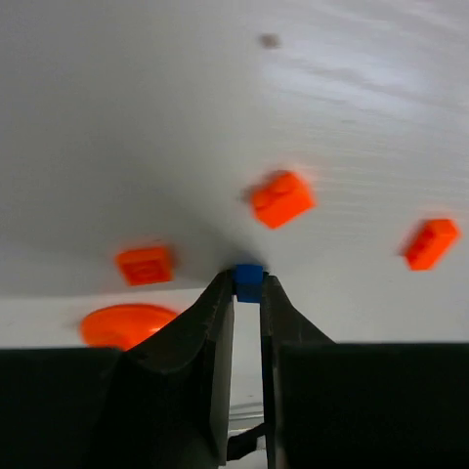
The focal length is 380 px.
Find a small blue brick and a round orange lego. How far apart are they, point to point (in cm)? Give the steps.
Small blue brick: at (247, 273), depth ~ 14.1 cm
Round orange lego: at (121, 326), depth ~ 15.0 cm
Difference across the image ~ 5.5 cm
Depth difference = 15.0 - 14.1 = 0.9 cm
Distance = sqrt(difference across the image**2 + depth difference**2) = sqrt(5.5**2 + 0.9**2) = 5.6 cm
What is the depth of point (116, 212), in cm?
11.0
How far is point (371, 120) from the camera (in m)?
0.098
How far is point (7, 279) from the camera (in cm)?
12.7
